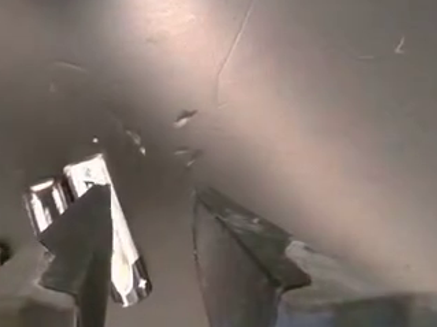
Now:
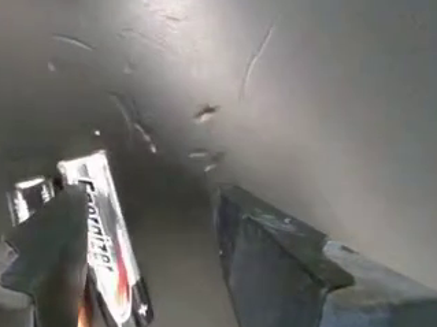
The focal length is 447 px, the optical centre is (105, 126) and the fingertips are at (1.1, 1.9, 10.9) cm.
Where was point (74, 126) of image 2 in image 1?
[75, 136]
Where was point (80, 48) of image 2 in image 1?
[75, 70]
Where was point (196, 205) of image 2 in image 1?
[181, 195]
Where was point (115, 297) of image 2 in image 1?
[119, 273]
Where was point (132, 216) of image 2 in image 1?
[128, 208]
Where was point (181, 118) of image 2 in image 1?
[164, 123]
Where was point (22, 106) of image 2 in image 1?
[30, 121]
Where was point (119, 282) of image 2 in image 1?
[121, 260]
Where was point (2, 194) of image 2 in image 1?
[18, 197]
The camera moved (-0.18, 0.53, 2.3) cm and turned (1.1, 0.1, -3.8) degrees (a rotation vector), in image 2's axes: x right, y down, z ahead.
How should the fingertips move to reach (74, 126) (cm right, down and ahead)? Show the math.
Match in image 1: (75, 136)
Lens distortion: small
Corrected for the turn = (75, 136) rotated by (-1.1, -0.1, 3.8) degrees = (73, 143)
Shift in y = 143 - 126 = 17 px
Pixels from centre = 143 - 126 = 17 px
Depth = (focal length · move down - pixels from centre · move ahead) / shift = (447 · 0.53 - 17 · 2.3) / 17 = (236.91 - 39.1) / 17 = 197.81 / 17 = 11.6 cm
Right of the camera = (x - centre x) · depth / focal length = (74 - 105) · 11.6 / 447 = -0.8 cm
Down from the camera = (y - centre y) · depth / focal length = (126 - 126) · 11.6 / 447 = 0.0 cm
Offset = (right, down, depth) - fingertips = (-0.8, 0.0, 11.6) - (1.1, 1.9, 10.9) = (-1.9, -1.9, 0.7) cm
Would closing now pinch that exact spot? maybe
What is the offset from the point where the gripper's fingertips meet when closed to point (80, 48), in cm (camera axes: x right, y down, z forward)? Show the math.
Match in image 1: (75, 70)
Lens distortion: small
Corrected for the turn = (75, 70) rotated by (-1.1, -0.1, 3.8) degrees = (78, 77)
Shift in y = 77 - 48 = 29 px
Pixels from centre = 77 - 126 = -49 px
Depth = (focal length · move down - pixels from centre · move ahead) / shift = (447 · 0.53 - (-49) · 2.3) / 29 = (236.91 - (-112.7)) / 29 = 349.61 / 29 = 12.1 cm
Right of the camera = (x - centre x) · depth / focal length = (80 - 105) · 12.1 / 447 = -0.7 cm
Down from the camera = (y - centre y) · depth / focal length = (48 - 126) · 12.1 / 447 = -2.1 cm
Offset = (right, down, depth) - fingertips = (-0.7, -2.1, 12.1) - (1.1, 1.9, 10.9) = (-1.8, -4.0, 1.2) cm
Would closing now pinch that exact spot? no
